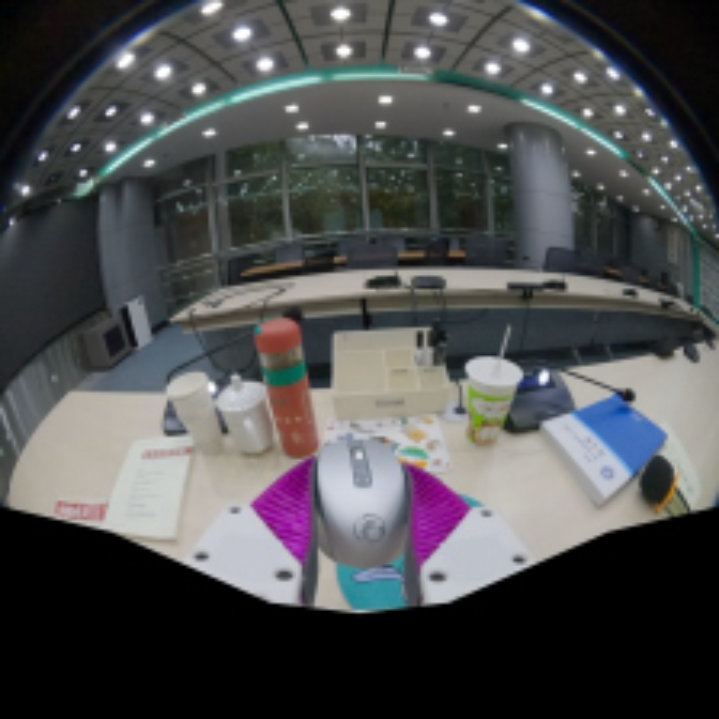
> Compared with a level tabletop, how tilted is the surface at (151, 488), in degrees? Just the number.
1
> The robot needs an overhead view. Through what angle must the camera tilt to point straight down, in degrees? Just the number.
64
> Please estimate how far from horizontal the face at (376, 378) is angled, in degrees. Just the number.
31
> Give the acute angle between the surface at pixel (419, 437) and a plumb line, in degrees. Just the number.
89
